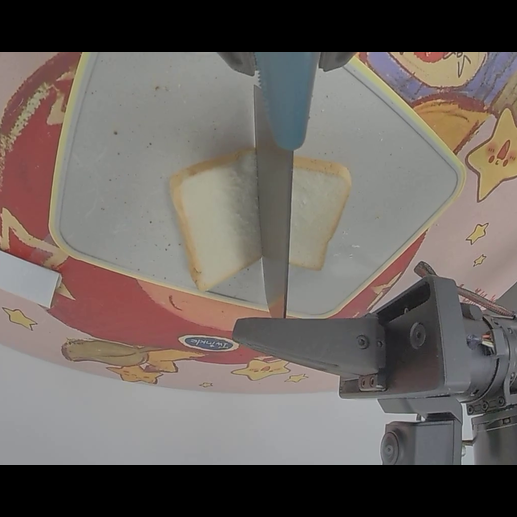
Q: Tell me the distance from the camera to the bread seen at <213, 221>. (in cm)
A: 15.1
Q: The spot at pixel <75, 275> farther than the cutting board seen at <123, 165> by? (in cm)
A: 6.5
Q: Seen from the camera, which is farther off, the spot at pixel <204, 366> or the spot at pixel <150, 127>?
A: spot at pixel <204, 366>
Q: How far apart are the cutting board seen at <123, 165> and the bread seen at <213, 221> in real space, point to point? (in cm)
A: 5.9
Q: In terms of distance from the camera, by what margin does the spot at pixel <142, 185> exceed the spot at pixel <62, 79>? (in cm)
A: 4.7
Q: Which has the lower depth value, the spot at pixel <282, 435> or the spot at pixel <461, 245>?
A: spot at pixel <461, 245>
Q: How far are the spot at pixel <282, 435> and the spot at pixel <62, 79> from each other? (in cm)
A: 52.5
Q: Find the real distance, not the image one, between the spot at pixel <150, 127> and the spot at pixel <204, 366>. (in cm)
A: 30.0
